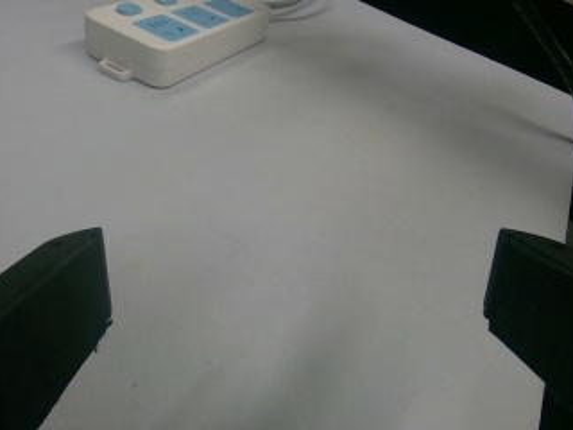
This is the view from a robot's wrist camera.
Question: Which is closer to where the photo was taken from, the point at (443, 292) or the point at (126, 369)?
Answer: the point at (126, 369)

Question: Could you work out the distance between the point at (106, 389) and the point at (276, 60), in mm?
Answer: around 299 mm

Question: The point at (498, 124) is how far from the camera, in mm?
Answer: around 380 mm

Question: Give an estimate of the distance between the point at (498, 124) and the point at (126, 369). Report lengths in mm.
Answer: around 383 mm

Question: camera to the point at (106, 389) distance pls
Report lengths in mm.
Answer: around 125 mm

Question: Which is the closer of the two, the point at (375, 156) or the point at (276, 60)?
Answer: the point at (375, 156)

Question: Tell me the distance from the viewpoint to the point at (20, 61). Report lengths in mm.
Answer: around 238 mm

